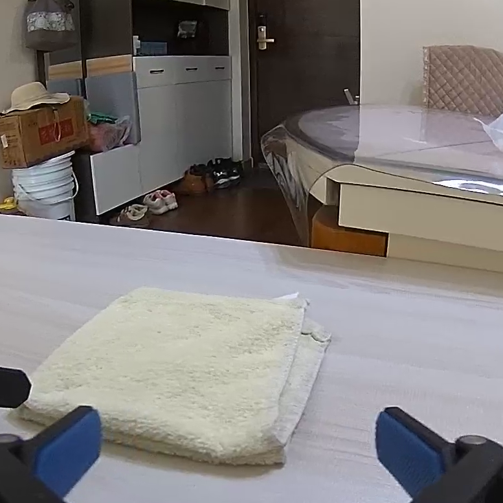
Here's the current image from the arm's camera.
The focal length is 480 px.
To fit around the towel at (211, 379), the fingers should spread 149mm.
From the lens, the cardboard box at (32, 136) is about 1891mm away.
